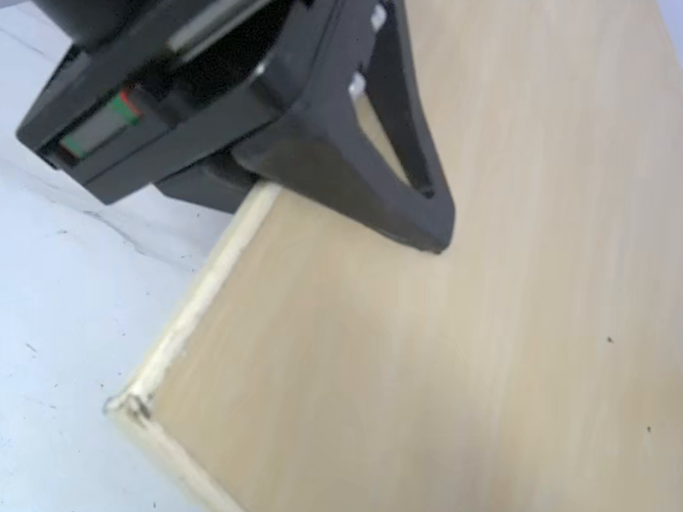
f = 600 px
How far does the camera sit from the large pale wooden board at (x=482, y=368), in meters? 0.182m
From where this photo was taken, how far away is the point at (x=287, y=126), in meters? 0.115m
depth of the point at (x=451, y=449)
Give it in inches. 6.4in
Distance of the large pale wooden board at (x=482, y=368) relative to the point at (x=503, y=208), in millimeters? 54mm
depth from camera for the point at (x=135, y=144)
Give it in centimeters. 13.2cm
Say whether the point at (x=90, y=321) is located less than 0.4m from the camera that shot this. yes
